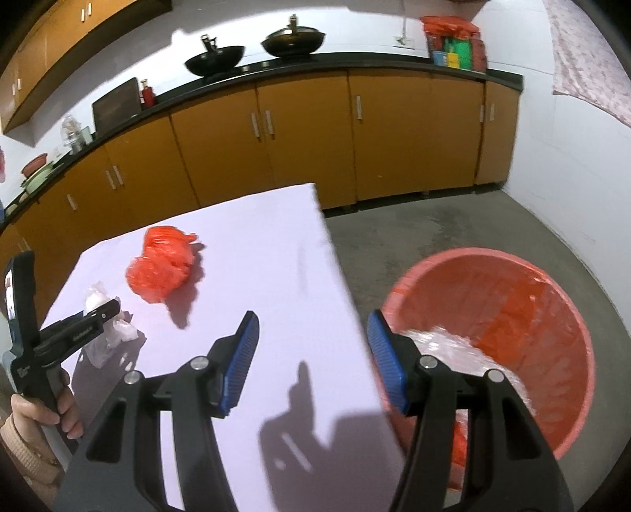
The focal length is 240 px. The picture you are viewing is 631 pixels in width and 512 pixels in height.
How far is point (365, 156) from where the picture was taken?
1030 millimetres

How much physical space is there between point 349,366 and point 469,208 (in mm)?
1355

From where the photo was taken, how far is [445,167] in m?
1.112

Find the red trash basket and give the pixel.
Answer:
(572, 316)

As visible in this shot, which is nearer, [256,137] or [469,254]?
[469,254]

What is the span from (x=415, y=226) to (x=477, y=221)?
38.4 cm

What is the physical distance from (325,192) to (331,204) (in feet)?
0.252

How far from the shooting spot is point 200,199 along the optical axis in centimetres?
102.1

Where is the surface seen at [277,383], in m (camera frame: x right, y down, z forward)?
(-0.030, 0.099, 0.172)

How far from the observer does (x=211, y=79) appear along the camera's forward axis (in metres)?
0.870

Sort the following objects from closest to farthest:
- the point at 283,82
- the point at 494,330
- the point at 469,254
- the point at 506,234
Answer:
the point at 469,254 → the point at 494,330 → the point at 283,82 → the point at 506,234

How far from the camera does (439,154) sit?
1057 millimetres

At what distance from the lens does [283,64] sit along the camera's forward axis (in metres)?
0.886

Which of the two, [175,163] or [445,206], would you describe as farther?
[445,206]

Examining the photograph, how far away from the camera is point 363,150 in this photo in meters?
1.009

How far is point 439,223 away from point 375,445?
1.168 m

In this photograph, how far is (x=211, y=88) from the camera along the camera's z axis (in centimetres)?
70.2

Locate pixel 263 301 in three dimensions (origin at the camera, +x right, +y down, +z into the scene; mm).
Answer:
(-51, 44, 237)
